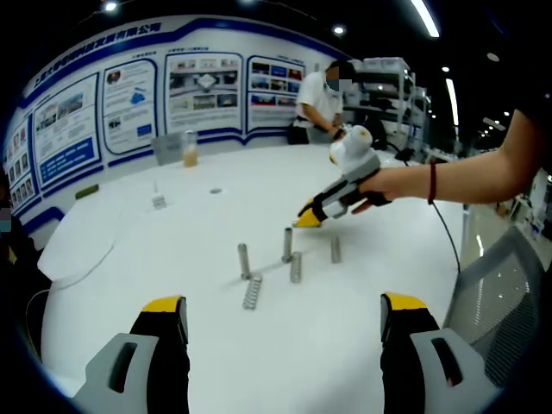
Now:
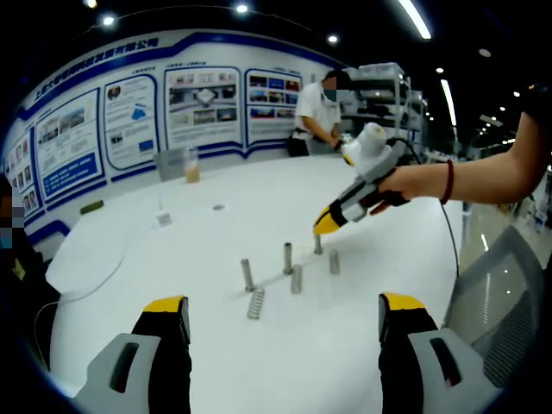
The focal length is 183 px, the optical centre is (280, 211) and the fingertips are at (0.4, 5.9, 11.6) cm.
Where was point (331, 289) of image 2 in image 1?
[331, 279]
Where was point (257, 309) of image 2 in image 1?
[254, 298]
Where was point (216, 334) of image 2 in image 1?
[210, 325]
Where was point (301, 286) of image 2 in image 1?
[301, 275]
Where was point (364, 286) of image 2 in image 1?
[365, 278]
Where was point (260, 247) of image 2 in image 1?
[258, 232]
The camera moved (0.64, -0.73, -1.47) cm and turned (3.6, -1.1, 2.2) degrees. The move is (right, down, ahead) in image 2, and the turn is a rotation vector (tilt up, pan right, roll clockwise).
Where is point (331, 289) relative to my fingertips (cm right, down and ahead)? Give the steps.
Match in image 1: (331, 279)
Lens distortion: small
Without the rotation = (331, 279) rotated by (-3.6, 1.1, -2.2) degrees = (339, 291)
Disparity in x = 339 - 331 = 8 px, too small to triangulate
Depth: about 25.6 cm
Right of the camera: about 7.8 cm
Down from the camera: about 12.0 cm
From the fingertips = (right, down, depth) - fingertips = (7.8, 12.0, 25.6) - (0.4, 5.9, 11.6) = (7.4, 6.1, 14.0) cm
Would the fingertips close on that exact spot? no
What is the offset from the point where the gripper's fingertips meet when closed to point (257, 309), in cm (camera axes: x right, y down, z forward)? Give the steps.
Match in image 1: (254, 298)
Lens distortion: too large to triangulate
Depth: about 22.7 cm
Right of the camera: about -3.2 cm
Down from the camera: about 13.6 cm
From the fingertips = (right, down, depth) - fingertips = (-3.2, 13.6, 22.7) - (0.4, 5.9, 11.6) = (-3.6, 7.7, 11.1) cm
Would the fingertips close on that exact spot? no
